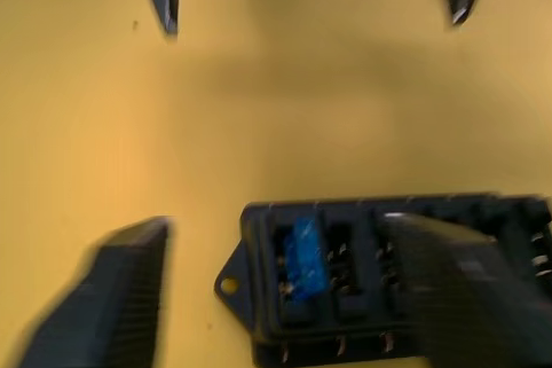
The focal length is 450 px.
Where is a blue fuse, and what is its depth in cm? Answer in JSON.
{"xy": [304, 260], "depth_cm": 12.2}
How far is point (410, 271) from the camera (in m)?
0.101
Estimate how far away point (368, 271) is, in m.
0.124
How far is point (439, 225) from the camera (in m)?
0.100
